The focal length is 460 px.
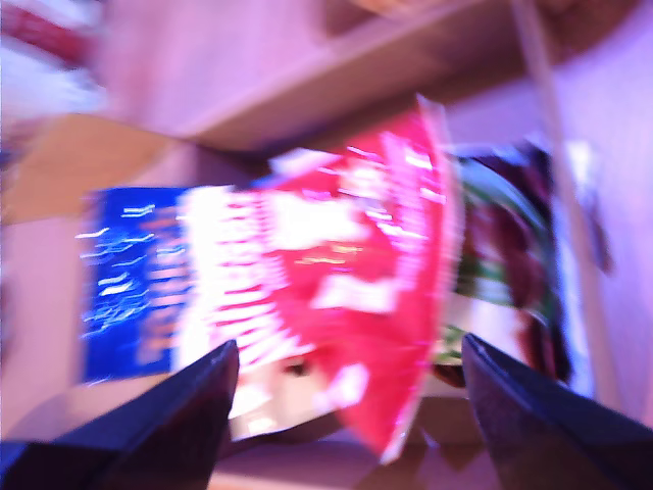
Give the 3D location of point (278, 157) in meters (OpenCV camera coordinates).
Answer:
(-0.038, -0.064, 0.316)

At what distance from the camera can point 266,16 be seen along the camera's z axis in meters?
0.341

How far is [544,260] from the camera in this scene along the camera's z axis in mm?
181

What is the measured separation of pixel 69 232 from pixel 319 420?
26.3 centimetres

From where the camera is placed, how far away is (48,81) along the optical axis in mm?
451

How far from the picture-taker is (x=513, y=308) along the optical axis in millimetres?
177

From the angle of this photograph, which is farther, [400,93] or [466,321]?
[400,93]

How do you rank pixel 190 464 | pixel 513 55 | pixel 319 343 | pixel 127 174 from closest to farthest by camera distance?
pixel 190 464
pixel 319 343
pixel 513 55
pixel 127 174

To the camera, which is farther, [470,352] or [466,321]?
[466,321]

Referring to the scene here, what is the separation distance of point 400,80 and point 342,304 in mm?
132

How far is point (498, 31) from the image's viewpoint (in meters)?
0.206

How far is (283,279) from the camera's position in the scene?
0.181 meters

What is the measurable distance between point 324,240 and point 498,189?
0.074 m

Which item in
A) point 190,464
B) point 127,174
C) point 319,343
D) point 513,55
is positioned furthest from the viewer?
point 127,174

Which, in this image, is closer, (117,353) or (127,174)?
(117,353)

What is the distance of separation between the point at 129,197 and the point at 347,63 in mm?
139

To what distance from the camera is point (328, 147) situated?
0.950 feet

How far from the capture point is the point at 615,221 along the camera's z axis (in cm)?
20.0

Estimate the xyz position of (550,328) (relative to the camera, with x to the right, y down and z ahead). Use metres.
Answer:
(0.083, 0.030, 0.178)

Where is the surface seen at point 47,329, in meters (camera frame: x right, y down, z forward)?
(-0.233, 0.064, 0.378)

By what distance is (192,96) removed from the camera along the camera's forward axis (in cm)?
38.5

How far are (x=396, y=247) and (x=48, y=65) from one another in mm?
469

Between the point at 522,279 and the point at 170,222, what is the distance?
0.182m
